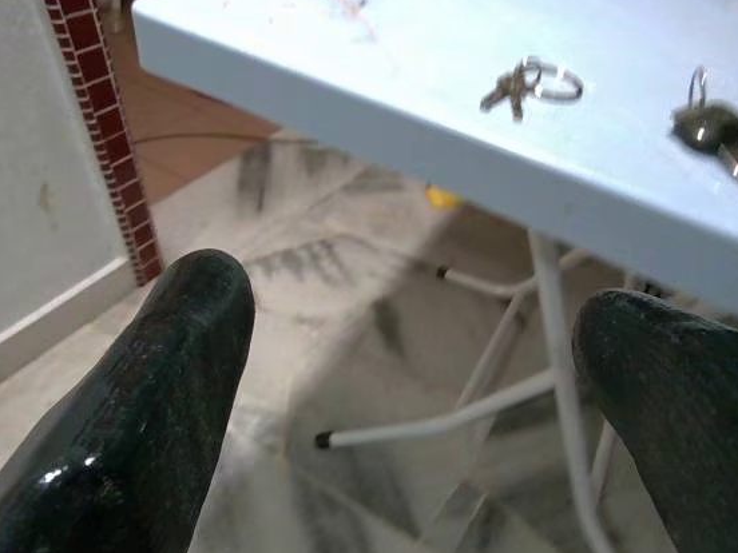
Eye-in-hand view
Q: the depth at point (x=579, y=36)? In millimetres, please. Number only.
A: 408
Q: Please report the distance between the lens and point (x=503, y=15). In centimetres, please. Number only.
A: 42.4
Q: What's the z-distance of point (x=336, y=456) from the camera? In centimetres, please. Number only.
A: 92.1
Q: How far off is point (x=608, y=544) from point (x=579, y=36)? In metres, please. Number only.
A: 0.682
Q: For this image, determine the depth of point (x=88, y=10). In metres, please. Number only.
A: 0.815
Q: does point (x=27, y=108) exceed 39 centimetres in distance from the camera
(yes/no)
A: yes
